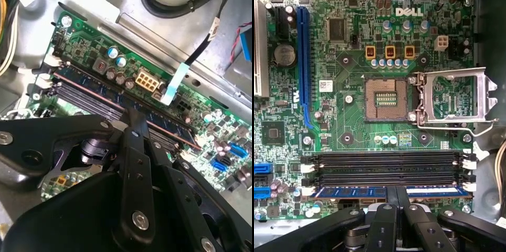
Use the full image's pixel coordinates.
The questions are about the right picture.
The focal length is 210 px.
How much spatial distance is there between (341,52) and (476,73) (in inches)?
4.94

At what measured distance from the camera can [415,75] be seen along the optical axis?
20.1 cm

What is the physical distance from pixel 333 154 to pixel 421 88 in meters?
0.10

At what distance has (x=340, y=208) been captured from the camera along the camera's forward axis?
7.79 inches

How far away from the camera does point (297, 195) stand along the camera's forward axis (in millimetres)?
201

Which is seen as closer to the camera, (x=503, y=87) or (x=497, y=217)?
(x=503, y=87)

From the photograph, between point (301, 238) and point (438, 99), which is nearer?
point (301, 238)

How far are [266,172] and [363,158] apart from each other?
9.5cm

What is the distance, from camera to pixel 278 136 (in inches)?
7.96

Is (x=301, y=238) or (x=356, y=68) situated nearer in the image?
(x=301, y=238)

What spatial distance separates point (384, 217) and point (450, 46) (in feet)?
0.56

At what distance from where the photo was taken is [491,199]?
0.22 m

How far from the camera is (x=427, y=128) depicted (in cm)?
19.8

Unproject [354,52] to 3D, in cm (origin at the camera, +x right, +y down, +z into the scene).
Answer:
(-2.5, -7.1, 20.0)

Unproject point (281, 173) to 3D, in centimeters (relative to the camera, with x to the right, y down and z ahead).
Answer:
(-9.8, 4.7, 20.4)

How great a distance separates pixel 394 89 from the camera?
0.659ft

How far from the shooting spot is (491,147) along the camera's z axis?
0.704 ft
